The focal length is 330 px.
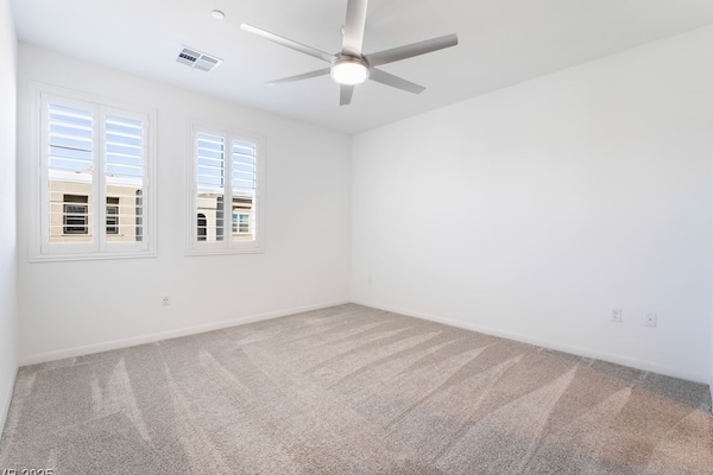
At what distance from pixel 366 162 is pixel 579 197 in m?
3.11

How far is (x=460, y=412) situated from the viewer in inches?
86.7

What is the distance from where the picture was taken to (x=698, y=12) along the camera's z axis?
92.6 inches

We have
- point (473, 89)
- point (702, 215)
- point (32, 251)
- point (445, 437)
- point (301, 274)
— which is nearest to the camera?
point (445, 437)

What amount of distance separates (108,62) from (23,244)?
1.85 meters

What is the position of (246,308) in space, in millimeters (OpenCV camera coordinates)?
(-1444, 931, 4425)

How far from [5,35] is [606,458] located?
14.7 ft

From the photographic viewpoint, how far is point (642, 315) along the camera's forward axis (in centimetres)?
283

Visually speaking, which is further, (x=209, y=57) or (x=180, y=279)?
(x=180, y=279)

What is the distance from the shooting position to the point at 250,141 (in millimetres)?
4438

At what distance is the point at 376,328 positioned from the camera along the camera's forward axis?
4124mm

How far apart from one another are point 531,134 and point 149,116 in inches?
163

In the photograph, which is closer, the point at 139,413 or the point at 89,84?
the point at 139,413

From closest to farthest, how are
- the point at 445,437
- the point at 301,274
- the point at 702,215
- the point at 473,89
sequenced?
the point at 445,437 < the point at 702,215 < the point at 473,89 < the point at 301,274

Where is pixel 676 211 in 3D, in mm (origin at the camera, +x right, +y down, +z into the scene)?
(2656, -213, 2661)

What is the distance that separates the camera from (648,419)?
2.09 m

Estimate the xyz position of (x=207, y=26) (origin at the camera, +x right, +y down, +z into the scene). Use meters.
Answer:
(-1.18, -1.68, 2.66)

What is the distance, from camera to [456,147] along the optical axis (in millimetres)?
4204

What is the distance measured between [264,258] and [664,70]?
15.2ft

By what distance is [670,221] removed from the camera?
2.69m

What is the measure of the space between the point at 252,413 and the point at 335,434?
61 centimetres

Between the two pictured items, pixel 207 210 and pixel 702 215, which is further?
pixel 207 210

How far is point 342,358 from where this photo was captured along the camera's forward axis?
3176 mm
